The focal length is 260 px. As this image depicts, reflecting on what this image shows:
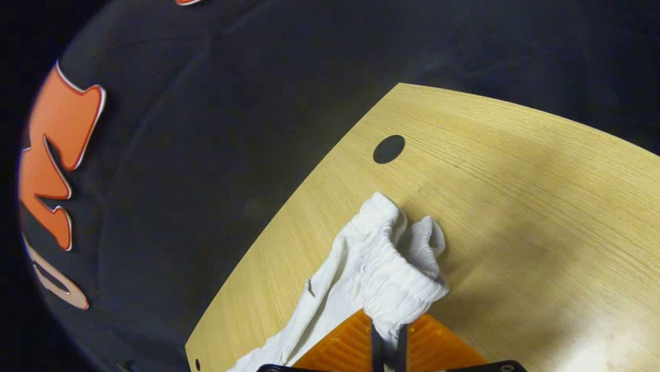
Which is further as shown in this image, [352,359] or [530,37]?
[530,37]

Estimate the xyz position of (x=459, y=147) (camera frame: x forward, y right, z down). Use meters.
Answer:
(0.278, 0.159, -0.056)

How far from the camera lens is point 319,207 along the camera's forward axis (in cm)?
40.4

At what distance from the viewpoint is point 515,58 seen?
366mm

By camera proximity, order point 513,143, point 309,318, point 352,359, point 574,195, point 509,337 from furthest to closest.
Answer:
point 309,318
point 513,143
point 574,195
point 509,337
point 352,359

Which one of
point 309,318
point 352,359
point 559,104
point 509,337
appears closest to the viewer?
point 352,359

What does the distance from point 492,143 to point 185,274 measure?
61.3 centimetres

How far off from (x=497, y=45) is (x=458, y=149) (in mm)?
361

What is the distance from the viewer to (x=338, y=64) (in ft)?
1.154

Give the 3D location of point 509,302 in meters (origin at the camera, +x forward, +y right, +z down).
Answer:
(0.144, 0.141, 0.109)

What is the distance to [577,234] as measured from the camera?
0.128 meters

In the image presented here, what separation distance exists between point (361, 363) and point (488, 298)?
0.149m

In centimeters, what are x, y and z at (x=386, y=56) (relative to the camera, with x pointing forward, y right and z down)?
(37.5, 8.6, -25.8)

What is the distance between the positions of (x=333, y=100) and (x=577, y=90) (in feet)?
1.788

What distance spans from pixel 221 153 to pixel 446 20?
1.588 ft

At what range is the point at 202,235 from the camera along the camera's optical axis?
1.383 feet

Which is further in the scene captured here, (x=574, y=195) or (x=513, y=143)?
(x=513, y=143)

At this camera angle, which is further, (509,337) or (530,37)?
(530,37)

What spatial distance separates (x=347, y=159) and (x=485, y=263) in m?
0.304

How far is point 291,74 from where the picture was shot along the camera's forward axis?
33.2 cm

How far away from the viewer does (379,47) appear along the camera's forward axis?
0.356 m

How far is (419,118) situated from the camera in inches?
14.48

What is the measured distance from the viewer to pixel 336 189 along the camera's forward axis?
403 mm
